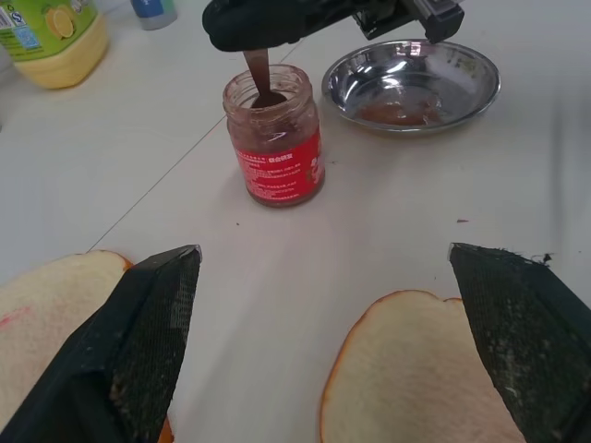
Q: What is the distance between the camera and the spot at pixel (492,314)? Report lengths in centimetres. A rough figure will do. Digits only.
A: 8
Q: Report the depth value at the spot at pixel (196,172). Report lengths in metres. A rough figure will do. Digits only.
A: 0.29
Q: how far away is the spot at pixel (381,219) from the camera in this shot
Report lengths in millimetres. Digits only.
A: 235
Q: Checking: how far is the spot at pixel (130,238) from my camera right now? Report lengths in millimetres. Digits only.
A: 257
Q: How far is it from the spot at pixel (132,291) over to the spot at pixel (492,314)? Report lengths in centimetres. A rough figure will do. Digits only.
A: 8
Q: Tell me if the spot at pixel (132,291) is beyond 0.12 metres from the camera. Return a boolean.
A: False
